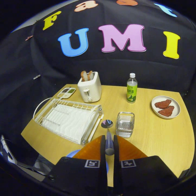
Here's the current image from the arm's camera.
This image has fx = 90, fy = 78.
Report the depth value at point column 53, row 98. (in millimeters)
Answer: Somewhere near 754 mm.
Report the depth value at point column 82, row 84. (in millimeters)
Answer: Somewhere near 538 mm.
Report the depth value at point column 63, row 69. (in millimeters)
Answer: Somewhere near 862 mm.
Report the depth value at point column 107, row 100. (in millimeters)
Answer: Somewhere near 604 mm.
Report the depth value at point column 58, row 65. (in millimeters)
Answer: Somewhere near 843 mm.
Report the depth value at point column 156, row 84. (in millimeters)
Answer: Somewhere near 651 mm.
